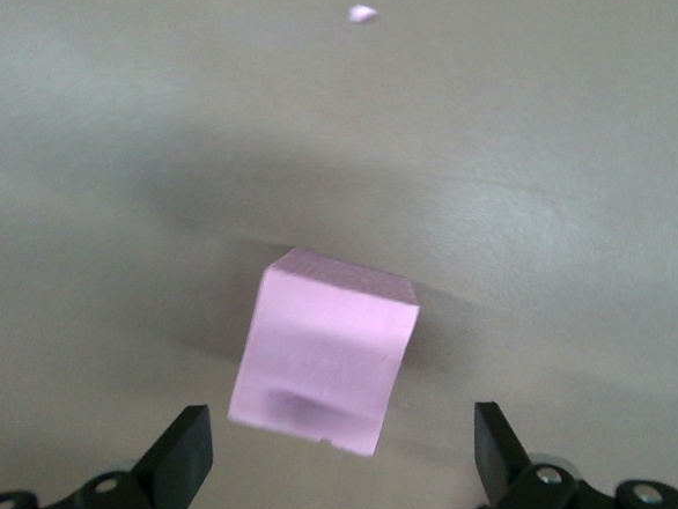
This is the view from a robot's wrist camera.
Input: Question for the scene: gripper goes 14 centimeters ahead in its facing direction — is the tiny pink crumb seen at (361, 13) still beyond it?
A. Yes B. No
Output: B
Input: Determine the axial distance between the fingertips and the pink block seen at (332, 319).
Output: 0.8 centimeters.
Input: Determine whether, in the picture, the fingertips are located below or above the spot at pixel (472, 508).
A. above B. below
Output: A
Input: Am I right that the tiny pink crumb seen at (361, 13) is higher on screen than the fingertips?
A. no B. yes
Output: B
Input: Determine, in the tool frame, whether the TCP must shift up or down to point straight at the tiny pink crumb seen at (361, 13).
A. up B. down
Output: A
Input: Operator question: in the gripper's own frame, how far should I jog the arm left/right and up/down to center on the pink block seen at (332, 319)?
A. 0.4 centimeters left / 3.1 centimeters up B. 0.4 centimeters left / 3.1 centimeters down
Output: A
